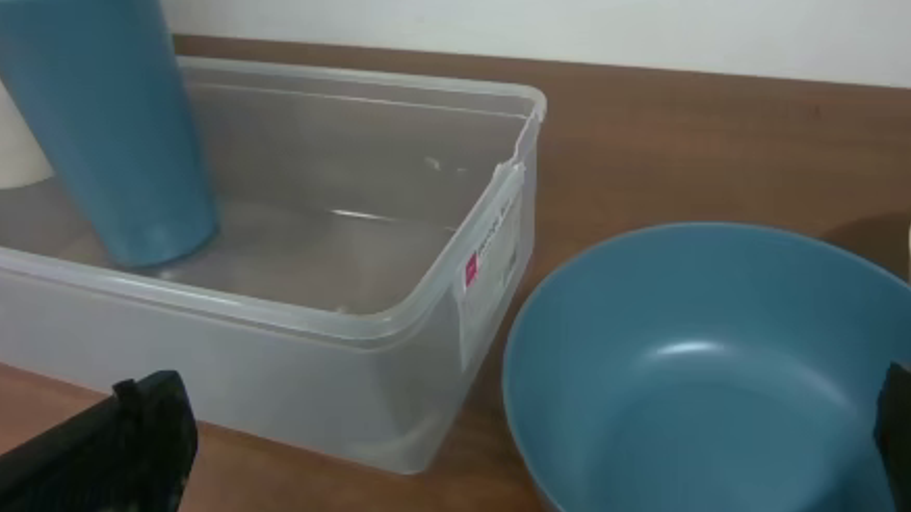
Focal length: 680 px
forward distance from the gripper tips along the tool axis to the container near <323, 321>:
11.0 centimetres
pre-approach fingertip alignment for the blue cup near <63, 15>:
21.5 centimetres left / 0.2 centimetres up
the blue bowl near <706, 346> left or right of hand:
Right
axial distance tip to the blue bowl near <706, 346>:
17.7 centimetres
sideways alignment to the container near <323, 321>:
6.6 centimetres left
